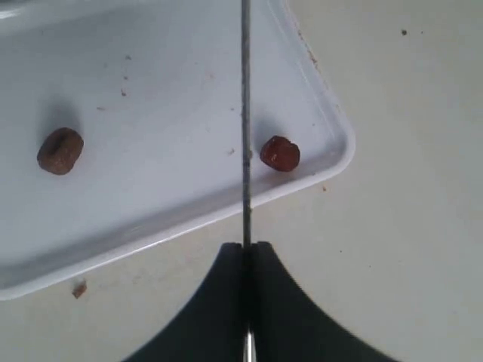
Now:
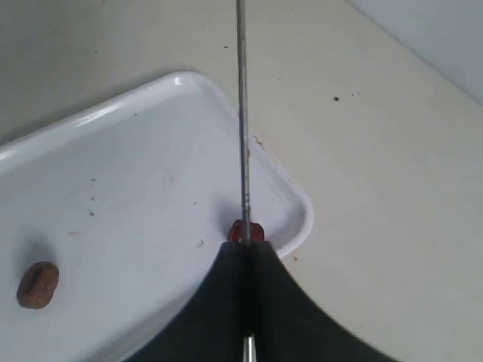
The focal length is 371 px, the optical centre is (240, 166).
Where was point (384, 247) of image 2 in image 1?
[417, 198]
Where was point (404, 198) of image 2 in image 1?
[451, 154]
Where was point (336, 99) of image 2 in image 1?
[403, 32]
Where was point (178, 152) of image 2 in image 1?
[224, 50]
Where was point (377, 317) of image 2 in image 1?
[393, 262]
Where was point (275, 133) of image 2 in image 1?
[332, 55]
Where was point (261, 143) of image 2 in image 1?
[315, 60]
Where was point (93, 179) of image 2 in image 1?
[129, 58]
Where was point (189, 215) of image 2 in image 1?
[224, 119]
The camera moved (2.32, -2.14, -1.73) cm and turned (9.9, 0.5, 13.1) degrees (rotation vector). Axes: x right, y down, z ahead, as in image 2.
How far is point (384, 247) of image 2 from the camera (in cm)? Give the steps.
In image 1: (417, 198)
Lens distortion: small
With the camera's turn undone = (417, 198) rotated by (-9.9, -0.5, -13.1) degrees = (427, 221)
Disparity in x = 427 - 384 = 43 px
Pixels from centre = 427 - 240 = 187 px
Depth = (focal length · move right - pixels from centre · move ahead) / disparity = (371 · 2.32 - 187 · (-1.73)) / 43 = (860.72 - (-323.51)) / 43 = 1184.23 / 43 = 27.5 cm
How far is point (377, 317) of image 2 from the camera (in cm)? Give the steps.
In image 1: (393, 262)
Lens distortion: small
With the camera's turn undone = (393, 262) rotated by (-9.9, -0.5, -13.1) degrees = (423, 293)
Disparity in x = 423 - 377 = 46 px
Pixels from centre = 423 - 240 = 183 px
Depth = (focal length · move right - pixels from centre · move ahead) / disparity = (371 · 2.32 - 183 · (-1.73)) / 46 = (860.72 - (-316.59)) / 46 = 1177.31 / 46 = 25.6 cm
